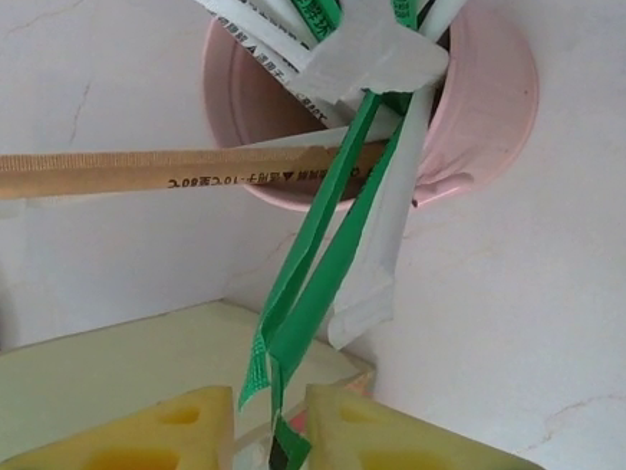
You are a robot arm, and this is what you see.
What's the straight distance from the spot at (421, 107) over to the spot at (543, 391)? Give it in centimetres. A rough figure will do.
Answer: 17 centimeters
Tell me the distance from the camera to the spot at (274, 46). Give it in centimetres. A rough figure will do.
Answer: 19 centimeters
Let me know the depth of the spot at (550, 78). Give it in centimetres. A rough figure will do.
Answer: 25 centimeters
